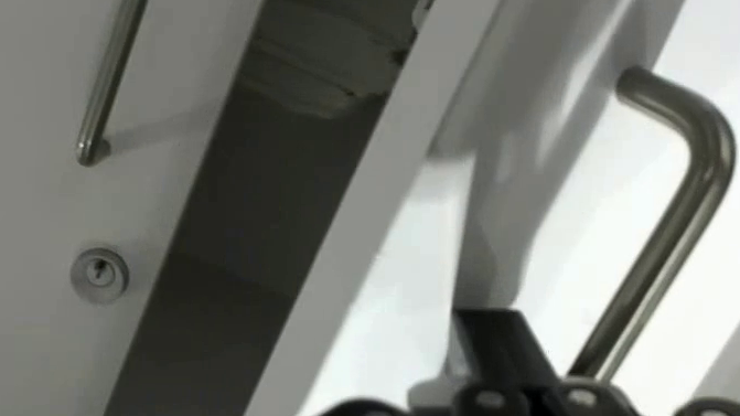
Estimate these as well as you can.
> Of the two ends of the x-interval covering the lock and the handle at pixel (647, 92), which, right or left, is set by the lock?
left
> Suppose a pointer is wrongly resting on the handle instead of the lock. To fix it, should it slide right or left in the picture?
left
